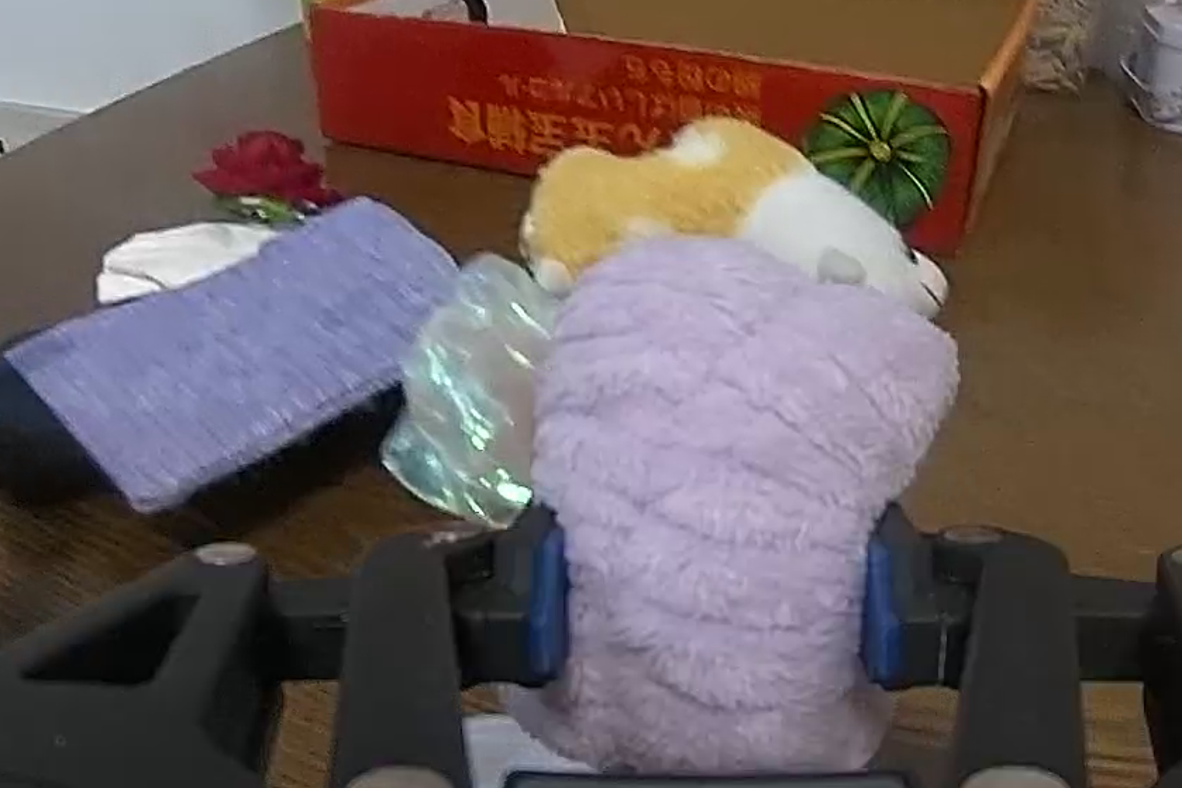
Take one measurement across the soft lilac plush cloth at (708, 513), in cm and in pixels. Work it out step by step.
Physical span ≈ 3.9 cm
Opposite edges: (533, 477), (865, 546)
Span in pixels = √((865 − 533)² + (546 − 477)²) = 339 px
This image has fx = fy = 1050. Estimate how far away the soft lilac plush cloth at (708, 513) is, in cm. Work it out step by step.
Depth = focal length × physical span ÷ span in pixels = 1050 × 3.9 ÷ 339 = 12.1 cm
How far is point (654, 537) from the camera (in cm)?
10.8
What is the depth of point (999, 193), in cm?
47.6
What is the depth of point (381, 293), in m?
0.305
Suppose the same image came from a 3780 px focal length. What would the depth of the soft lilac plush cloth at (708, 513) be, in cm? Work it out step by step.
Depth = focal length × physical span ÷ span in pixels = 3780 × 3.9 ÷ 339 = 43.5 cm
